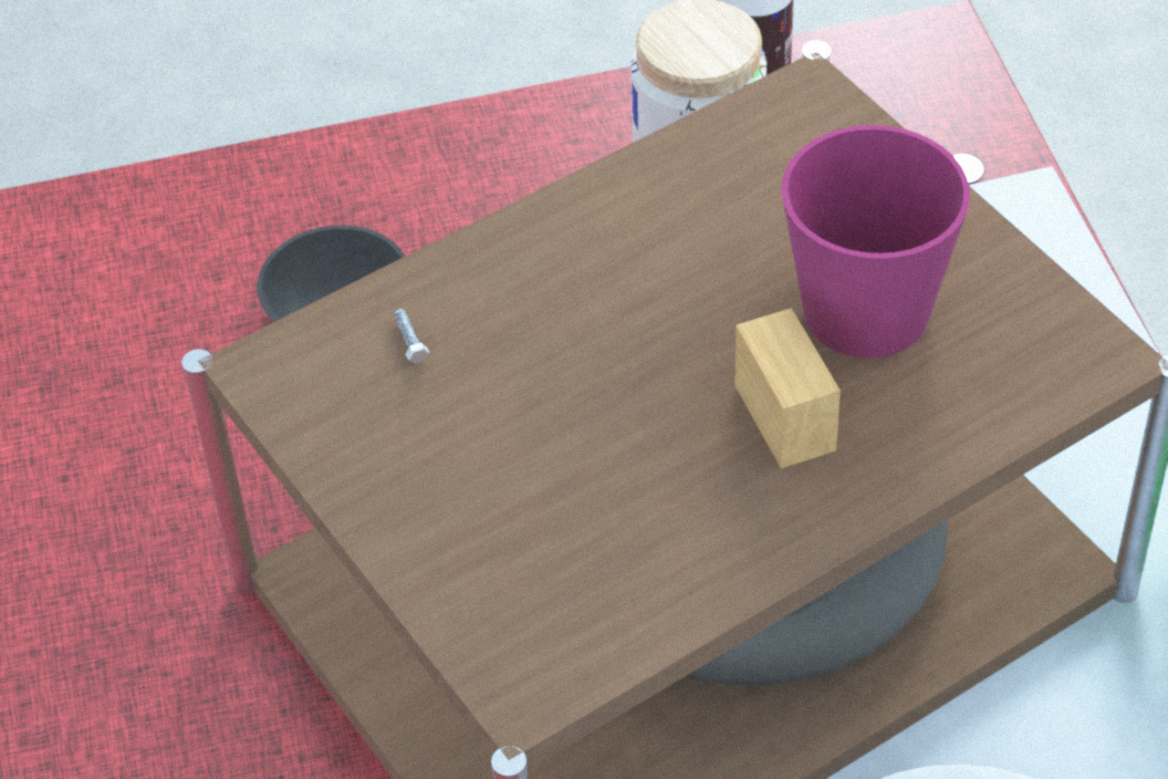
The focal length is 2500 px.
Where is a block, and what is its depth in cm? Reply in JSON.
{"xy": [787, 388], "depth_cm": 111.4}
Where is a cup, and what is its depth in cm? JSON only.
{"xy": [878, 214], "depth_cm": 119.4}
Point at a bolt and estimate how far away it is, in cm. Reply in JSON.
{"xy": [411, 338], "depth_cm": 118.8}
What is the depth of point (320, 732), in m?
1.268
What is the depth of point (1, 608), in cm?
132.5
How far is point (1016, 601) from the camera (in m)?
1.287
